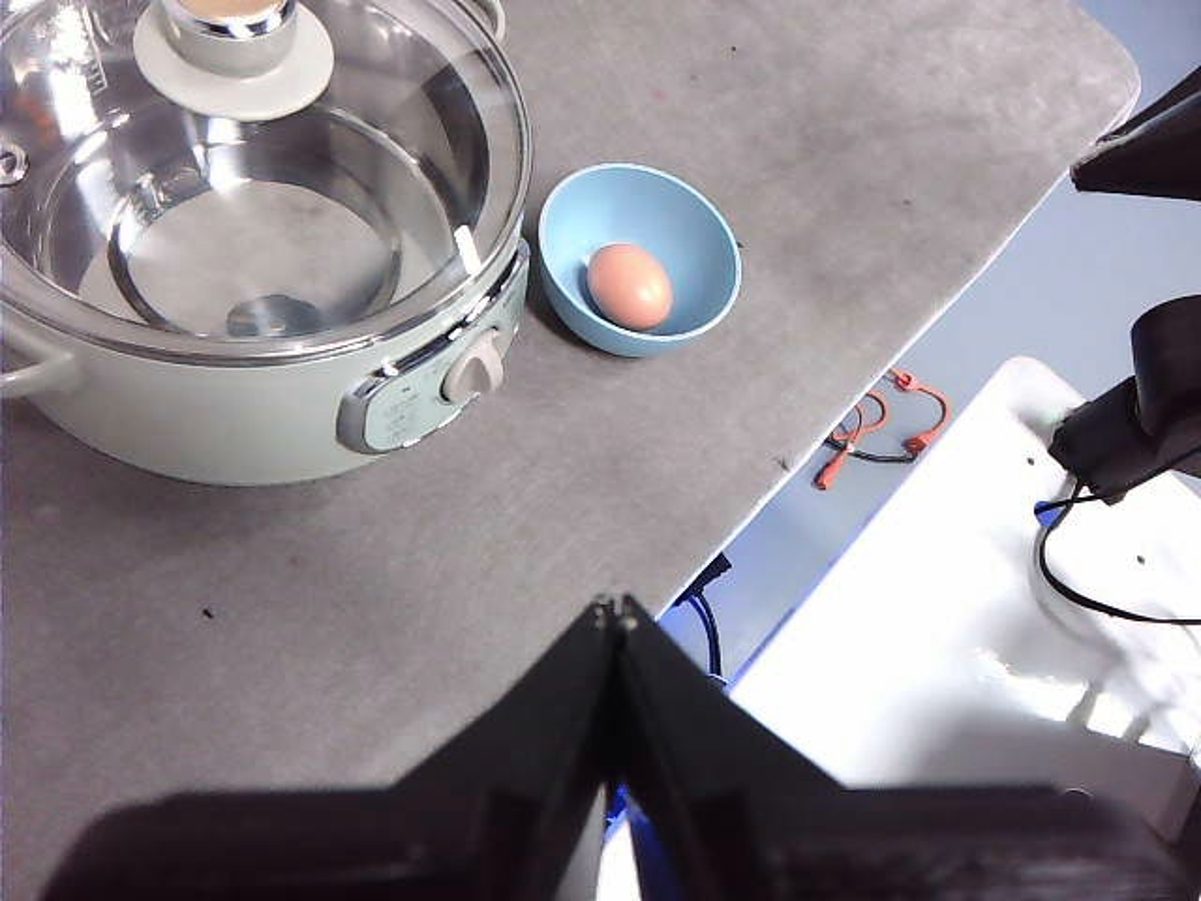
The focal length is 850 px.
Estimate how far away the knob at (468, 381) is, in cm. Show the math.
True size ≈ 3.3 cm
Endpoints: (450, 400), (502, 349)
Apparent size = √((502 − 450)² + (400 − 349)²) = 73 px
Distance from the camera = focal length × true size ÷ apparent size = 850 × 3.3 ÷ 73 = 38.4 cm
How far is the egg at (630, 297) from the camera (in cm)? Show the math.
True size ≈ 5.0 cm
Endpoints: (630, 244), (630, 329)
Apparent size = 329 − 244 = 85 px
Distance from the camera = focal length × true size ÷ apparent size = 850 × 5.0 ÷ 85 = 50.0 cm
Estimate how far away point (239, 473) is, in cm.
38.1
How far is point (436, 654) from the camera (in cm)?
41.1
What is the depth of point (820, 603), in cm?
47.1
